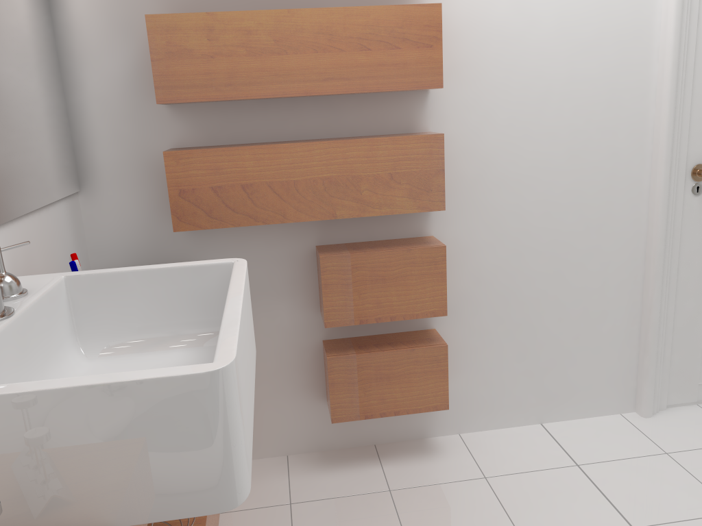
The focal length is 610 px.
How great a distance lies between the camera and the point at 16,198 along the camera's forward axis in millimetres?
1463

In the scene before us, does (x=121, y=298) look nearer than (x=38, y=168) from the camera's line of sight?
Yes

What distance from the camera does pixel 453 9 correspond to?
6.49ft

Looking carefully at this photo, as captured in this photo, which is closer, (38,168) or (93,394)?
(93,394)

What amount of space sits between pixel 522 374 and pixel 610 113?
1.01 m

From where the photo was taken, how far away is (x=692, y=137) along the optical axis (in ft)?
7.19

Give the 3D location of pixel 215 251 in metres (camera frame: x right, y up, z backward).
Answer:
(-0.46, 0.04, -2.06)

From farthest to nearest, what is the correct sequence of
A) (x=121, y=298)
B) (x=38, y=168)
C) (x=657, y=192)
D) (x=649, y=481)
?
1. (x=657, y=192)
2. (x=649, y=481)
3. (x=38, y=168)
4. (x=121, y=298)

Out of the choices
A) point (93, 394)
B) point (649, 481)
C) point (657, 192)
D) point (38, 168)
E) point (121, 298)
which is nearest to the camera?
point (93, 394)

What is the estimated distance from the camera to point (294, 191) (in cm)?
188

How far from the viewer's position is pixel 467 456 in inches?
87.0

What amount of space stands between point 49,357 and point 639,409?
215 cm

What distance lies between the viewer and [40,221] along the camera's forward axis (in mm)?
1618

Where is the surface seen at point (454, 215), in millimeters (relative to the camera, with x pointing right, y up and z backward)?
(367, 168, -2146)

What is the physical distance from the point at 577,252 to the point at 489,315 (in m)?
0.40

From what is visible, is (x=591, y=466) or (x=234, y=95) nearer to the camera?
(x=234, y=95)

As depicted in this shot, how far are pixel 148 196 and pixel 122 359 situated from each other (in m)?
0.76

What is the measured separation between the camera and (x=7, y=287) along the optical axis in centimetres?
120

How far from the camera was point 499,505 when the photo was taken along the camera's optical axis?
1.93 metres

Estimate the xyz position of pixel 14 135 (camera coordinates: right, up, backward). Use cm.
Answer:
(-82, 31, -148)

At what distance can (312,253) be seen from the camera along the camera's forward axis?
2.11 metres

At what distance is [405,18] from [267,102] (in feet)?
1.66

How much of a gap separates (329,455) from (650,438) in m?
1.19
